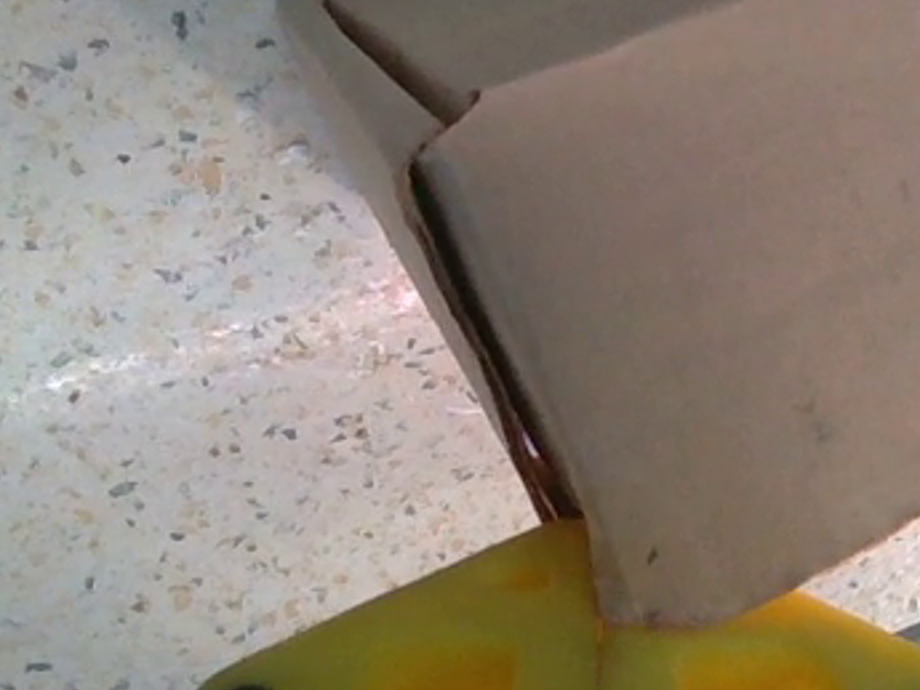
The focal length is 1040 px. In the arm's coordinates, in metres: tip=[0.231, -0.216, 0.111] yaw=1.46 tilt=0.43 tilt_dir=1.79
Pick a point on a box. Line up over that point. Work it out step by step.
Box: pixel (844, 158)
Spot straight below the gripper: (373, 225)
Offset right in the image ≈ 0.015 m
Offset up in the image ≈ 0.041 m
Image right, in the arm's axes = (cos(yaw), sin(yaw)) = (cos(1.46), sin(1.46)) = (0.111, 0.994)
Image up, in the arm's axes = (-sin(yaw), cos(yaw)) = (-0.994, 0.111)
Move = offset right · image right + offset up · image up = 0.015 · (0.111, 0.994) + 0.041 · (-0.994, 0.111) = (-0.039, 0.019) m
Target = tip + move = (0.231, -0.216) + (-0.039, 0.019) = (0.192, -0.197) m
Distance to move = √((-0.039)² + 0.019²) = 0.043 m
Already lined up (within 0.02 m)? 0.043 ≥ 0.02, so no
